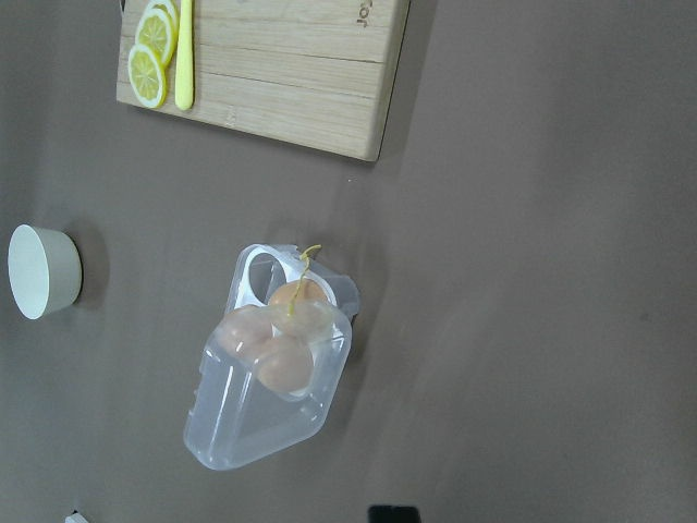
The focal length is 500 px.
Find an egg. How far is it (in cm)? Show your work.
Location: (284, 367)
Opposite edges: (278, 391), (292, 337)
Size in the image = √((292 - 278)² + (391 - 337)²) = 56 px
Real size ≈ 3.3 cm
Depth = focal length × real size / size in the image = 500 × 3.3 / 56 = 29.5 cm
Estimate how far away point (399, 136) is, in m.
0.35
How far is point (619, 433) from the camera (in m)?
0.28
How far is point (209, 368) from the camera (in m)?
0.27
